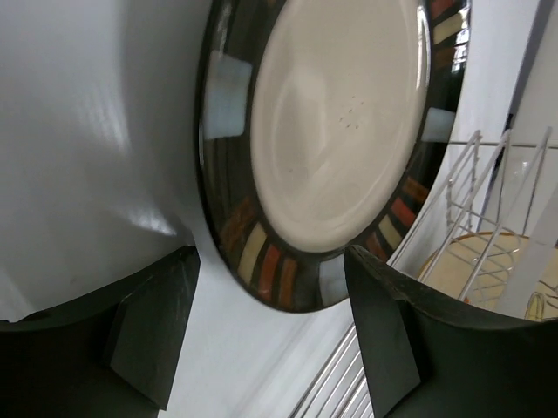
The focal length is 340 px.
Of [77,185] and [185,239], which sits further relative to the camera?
[185,239]

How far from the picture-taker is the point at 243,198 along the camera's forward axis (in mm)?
140

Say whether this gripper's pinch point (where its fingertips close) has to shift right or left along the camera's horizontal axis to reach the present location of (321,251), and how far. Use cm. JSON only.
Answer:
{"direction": "right", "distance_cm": 2.9}

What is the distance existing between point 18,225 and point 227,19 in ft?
0.284

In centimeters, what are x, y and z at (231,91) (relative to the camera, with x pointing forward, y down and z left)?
(11.8, -4.2, 1.7)

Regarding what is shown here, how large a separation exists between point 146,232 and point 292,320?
11.8 cm

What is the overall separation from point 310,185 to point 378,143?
0.066 m

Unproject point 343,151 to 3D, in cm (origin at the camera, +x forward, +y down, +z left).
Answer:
(18.8, -3.4, -3.4)

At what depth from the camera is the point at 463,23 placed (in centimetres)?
22.2

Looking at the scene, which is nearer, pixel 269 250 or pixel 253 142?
pixel 253 142

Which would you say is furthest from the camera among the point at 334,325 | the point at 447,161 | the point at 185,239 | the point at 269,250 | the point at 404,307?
the point at 447,161

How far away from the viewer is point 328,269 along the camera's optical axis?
202 mm

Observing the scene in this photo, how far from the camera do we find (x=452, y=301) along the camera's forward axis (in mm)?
83

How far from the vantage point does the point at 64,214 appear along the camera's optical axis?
0.335ft

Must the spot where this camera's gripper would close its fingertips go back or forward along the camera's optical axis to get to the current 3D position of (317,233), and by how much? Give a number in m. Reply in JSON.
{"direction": "forward", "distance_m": 0.044}

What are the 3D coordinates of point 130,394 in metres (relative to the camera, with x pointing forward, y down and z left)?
(0.085, 0.046, 0.038)

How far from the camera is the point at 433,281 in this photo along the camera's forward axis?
0.350 meters

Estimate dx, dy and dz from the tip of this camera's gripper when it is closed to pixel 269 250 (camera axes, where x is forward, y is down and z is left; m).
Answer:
(0.014, 0.001, 0.000)

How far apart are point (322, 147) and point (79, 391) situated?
0.460 feet

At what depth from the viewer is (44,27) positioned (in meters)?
0.085

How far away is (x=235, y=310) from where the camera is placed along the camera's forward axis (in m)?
0.170

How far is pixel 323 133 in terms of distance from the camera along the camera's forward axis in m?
0.170

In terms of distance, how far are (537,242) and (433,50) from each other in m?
0.247

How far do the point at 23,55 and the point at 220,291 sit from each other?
4.39 inches

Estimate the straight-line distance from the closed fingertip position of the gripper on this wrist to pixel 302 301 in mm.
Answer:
51

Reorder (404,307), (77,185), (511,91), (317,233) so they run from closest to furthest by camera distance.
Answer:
(404,307) < (77,185) < (317,233) < (511,91)

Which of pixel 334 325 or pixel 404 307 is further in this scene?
pixel 334 325
